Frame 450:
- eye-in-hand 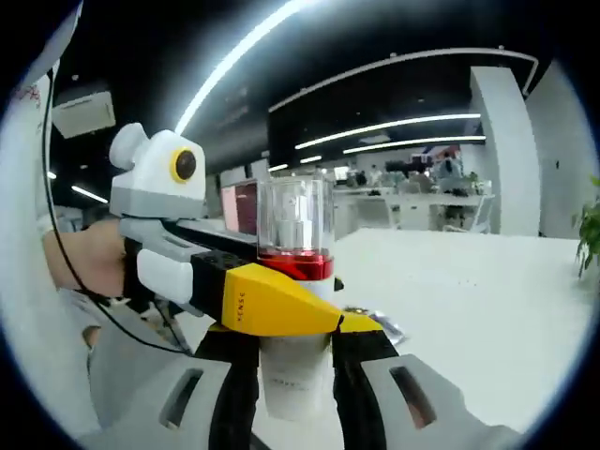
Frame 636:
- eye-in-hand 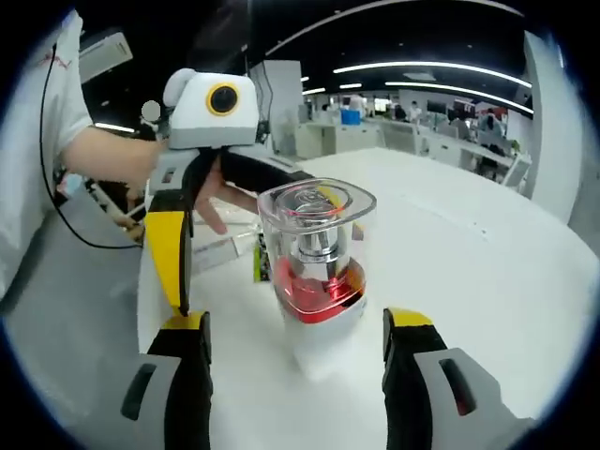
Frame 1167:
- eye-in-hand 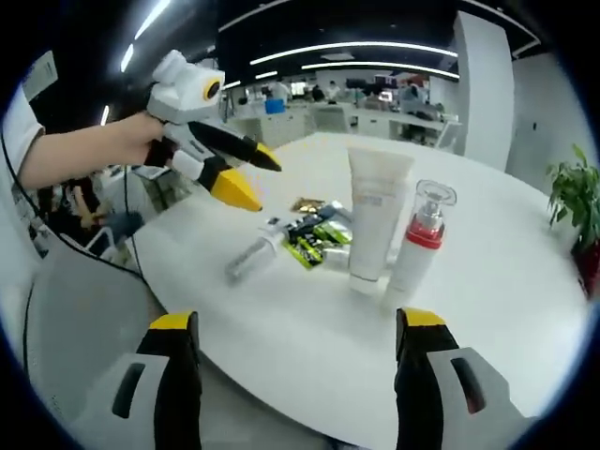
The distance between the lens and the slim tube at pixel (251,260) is thirty centimetres.
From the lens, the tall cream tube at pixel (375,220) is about nineteen centimetres away.
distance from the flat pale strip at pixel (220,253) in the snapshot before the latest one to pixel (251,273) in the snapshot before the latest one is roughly six centimetres
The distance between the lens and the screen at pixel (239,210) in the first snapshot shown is eighty-four centimetres.
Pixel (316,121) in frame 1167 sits one hundred ninety-eight centimetres from the camera.
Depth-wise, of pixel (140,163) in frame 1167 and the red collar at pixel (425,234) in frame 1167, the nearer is the red collar at pixel (425,234) in frame 1167.
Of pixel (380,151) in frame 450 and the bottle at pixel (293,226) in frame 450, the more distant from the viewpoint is pixel (380,151) in frame 450.
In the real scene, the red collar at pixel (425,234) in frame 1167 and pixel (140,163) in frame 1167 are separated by thirty-two centimetres, point to point.
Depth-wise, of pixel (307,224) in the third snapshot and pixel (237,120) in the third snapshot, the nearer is pixel (307,224) in the third snapshot.
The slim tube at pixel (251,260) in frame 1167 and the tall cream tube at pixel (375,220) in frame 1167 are nineteen centimetres apart.
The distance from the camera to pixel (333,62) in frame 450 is two hundred three centimetres.
